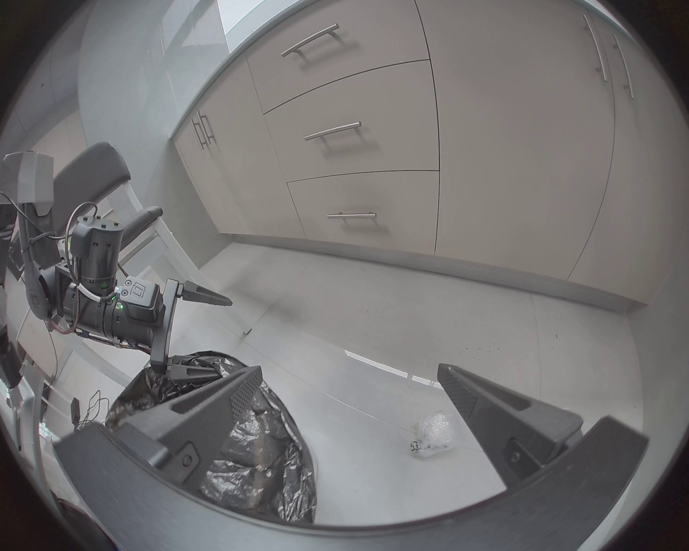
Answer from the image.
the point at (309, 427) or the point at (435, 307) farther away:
The point at (435, 307).
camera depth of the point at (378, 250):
628 mm.
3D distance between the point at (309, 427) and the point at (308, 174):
632 mm.
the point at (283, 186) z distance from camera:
560 mm.
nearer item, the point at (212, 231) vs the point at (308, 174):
The point at (308, 174).
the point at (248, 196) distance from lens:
680 mm.
